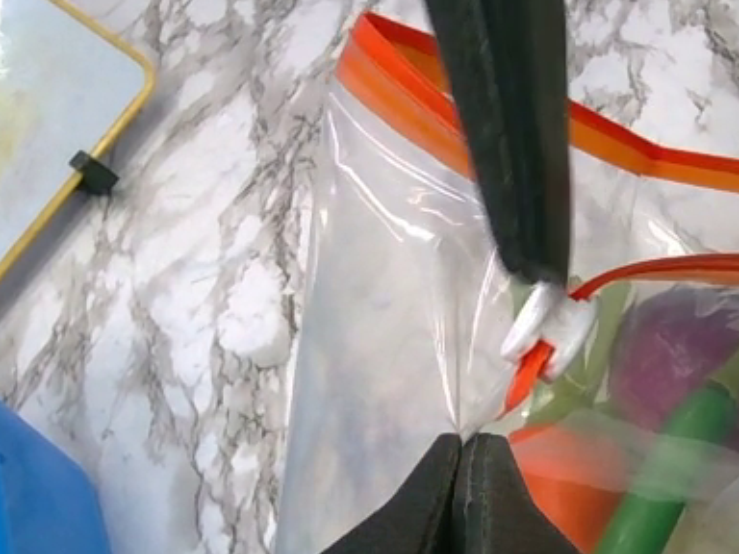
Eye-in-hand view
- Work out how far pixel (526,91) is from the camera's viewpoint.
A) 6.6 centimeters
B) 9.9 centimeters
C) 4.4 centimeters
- B
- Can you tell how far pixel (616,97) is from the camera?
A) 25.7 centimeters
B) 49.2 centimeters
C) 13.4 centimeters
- B
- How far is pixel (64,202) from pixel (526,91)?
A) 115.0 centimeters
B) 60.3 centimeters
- B
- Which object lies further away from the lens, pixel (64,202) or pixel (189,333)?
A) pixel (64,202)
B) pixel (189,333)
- A
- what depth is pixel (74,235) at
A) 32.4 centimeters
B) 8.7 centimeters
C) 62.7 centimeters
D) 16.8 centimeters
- C
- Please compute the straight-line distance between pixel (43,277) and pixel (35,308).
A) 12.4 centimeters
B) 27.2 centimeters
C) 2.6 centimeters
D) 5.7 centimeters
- C
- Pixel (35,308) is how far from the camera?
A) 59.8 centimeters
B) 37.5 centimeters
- A
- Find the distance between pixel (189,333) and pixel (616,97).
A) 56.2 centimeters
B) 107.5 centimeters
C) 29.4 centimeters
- C
